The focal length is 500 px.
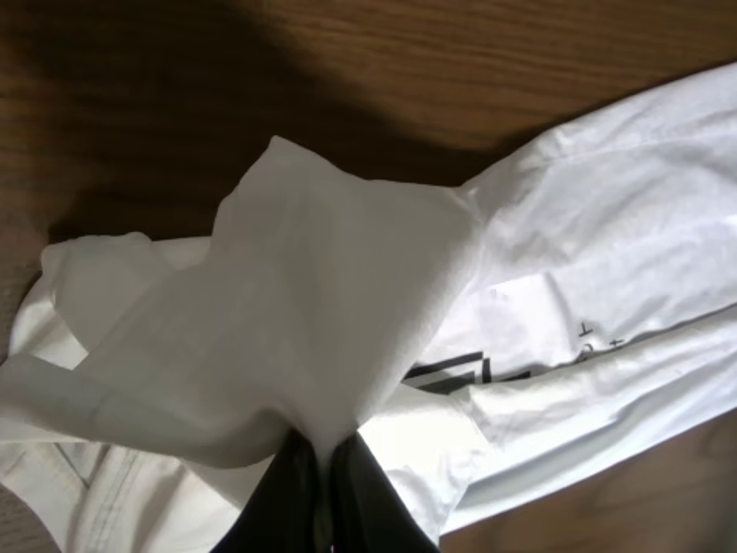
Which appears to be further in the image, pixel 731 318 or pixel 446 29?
pixel 731 318

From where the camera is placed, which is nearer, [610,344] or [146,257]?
[146,257]

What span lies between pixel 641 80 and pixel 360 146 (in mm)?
205

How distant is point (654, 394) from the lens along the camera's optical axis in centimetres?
39.9

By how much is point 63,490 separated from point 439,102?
0.26 m

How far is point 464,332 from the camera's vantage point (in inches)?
11.63

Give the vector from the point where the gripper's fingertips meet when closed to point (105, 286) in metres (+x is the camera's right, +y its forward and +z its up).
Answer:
(-0.091, 0.087, 0.030)

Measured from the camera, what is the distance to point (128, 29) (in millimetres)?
188

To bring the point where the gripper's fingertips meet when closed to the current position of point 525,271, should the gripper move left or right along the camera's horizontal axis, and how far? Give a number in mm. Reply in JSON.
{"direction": "right", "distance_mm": 102}

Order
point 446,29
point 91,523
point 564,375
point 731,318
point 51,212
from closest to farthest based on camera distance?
point 51,212 → point 91,523 → point 446,29 → point 564,375 → point 731,318

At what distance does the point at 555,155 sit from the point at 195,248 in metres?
0.21

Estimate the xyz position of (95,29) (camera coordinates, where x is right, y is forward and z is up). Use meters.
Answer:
(-0.105, 0.183, 0.095)

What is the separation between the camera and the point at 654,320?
14.84 inches

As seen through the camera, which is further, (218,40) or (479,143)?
(479,143)

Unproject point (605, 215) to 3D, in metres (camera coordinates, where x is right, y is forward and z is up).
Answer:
(0.148, 0.327, 0.038)

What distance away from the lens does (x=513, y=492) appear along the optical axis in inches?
13.09

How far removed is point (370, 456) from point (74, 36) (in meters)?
0.19

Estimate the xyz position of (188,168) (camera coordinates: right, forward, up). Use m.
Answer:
(-0.078, 0.210, 0.047)

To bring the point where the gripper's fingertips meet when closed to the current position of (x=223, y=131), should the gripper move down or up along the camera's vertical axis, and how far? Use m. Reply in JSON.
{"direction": "up", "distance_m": 0.097}

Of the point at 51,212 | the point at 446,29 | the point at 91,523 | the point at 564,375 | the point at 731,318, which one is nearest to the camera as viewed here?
the point at 51,212

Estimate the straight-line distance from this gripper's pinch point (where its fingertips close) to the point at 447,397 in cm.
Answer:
19.8

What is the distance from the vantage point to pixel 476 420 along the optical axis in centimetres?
29.6

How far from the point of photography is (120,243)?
0.20 metres

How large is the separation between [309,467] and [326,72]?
195mm

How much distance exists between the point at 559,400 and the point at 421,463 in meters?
0.11

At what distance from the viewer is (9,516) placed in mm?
202

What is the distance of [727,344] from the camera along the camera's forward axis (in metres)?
0.42
